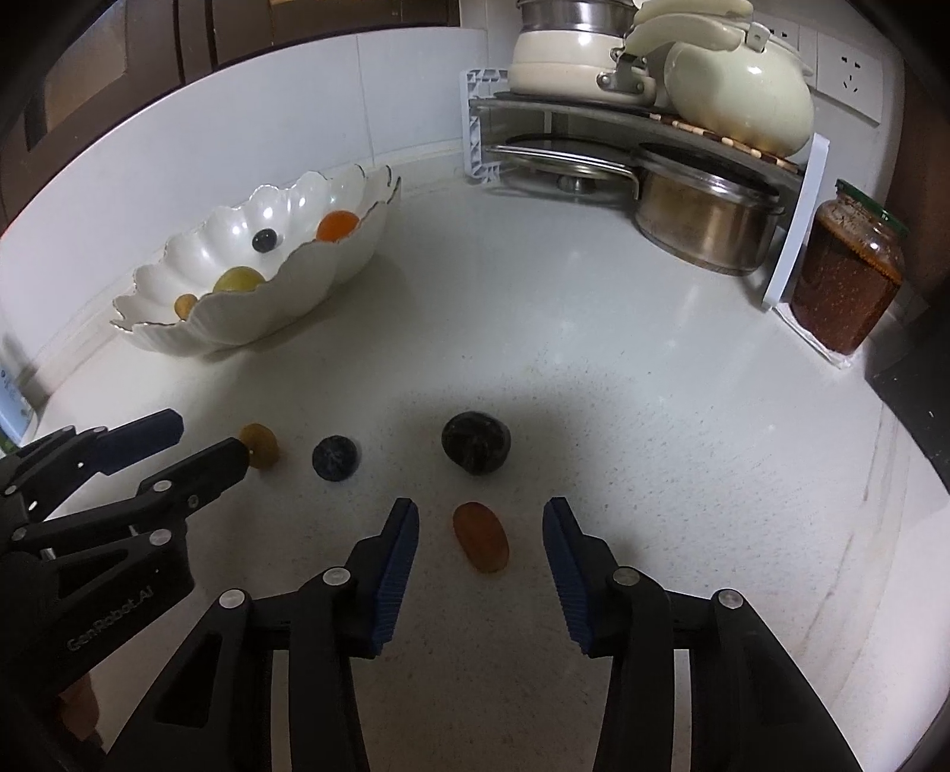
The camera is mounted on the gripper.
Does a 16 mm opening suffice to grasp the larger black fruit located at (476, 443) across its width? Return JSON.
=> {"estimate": false}
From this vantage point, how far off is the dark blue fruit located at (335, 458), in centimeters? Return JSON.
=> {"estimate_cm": 15.7}
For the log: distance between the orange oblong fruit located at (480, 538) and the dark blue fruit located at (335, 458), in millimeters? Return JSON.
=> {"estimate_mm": 75}
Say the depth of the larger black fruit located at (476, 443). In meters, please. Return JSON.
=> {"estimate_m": 0.152}
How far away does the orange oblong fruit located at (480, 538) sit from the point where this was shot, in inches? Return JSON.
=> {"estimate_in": 5.3}
